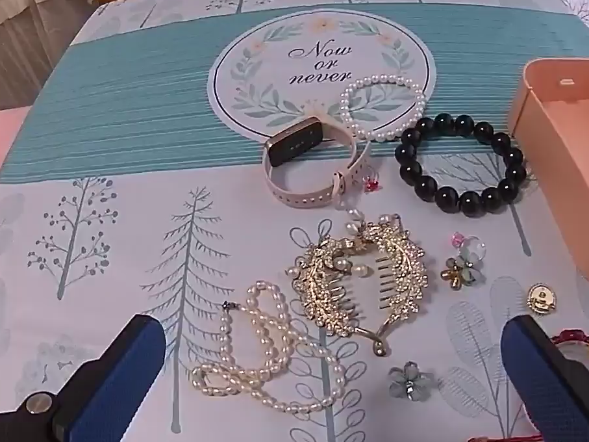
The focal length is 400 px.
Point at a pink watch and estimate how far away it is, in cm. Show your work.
Position in the image: (310, 132)
Opposite edges: (265, 141), (348, 183)
Size in the image = sqrt((348 - 265)^2 + (183 - 141)^2) = 93 px
Real size: about 6.2 cm
Depth = focal length * real size / size in the image = 400 * 6.2 / 93 = 26.7 cm
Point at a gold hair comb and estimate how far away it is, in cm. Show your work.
Position in the image: (320, 270)
Opposite edges: (322, 327), (408, 235)
Size in the image = sqrt((408 - 322)^2 + (327 - 235)^2) = 126 px
Real size: about 7.4 cm
Depth = focal length * real size / size in the image = 400 * 7.4 / 126 = 23.5 cm
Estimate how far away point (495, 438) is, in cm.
17.0
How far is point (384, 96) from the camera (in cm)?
31.9
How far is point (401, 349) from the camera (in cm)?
20.4
